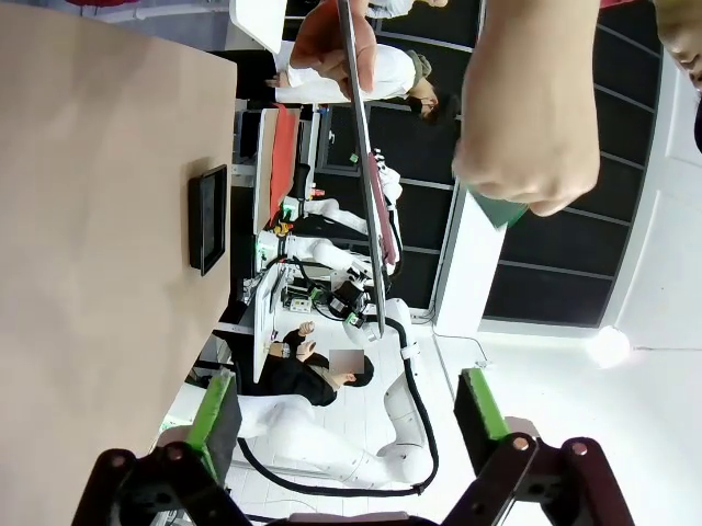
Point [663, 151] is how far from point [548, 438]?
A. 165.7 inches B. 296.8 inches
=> A
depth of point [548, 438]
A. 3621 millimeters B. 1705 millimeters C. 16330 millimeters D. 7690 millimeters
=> A
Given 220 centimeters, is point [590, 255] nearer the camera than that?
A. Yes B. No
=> B
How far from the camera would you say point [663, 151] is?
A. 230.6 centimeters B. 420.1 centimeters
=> B
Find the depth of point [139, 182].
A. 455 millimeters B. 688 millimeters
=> A
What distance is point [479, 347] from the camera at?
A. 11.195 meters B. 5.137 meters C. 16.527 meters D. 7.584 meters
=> B
